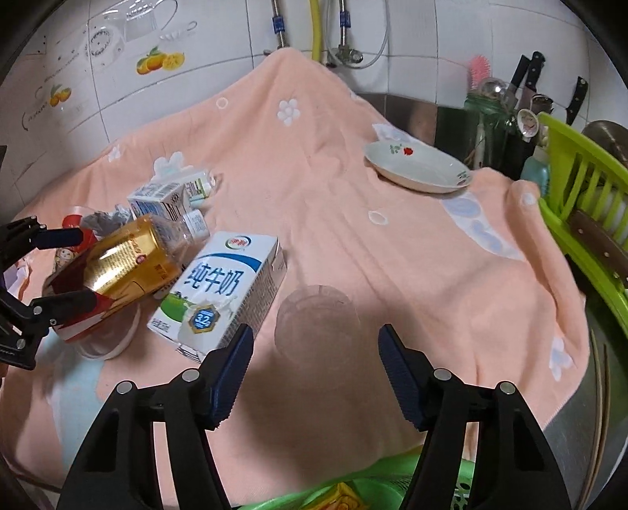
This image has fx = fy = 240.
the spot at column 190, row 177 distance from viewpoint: 13.0 inches
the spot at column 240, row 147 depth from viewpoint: 14.7 inches
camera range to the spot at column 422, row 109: 15.7 inches
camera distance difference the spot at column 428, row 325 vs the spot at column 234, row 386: 2.9 inches
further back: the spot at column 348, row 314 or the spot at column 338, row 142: the spot at column 338, row 142
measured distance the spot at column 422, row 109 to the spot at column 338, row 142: 9.4 inches
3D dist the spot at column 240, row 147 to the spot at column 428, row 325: 15.5 inches
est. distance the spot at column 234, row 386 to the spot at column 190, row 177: 13.9 inches
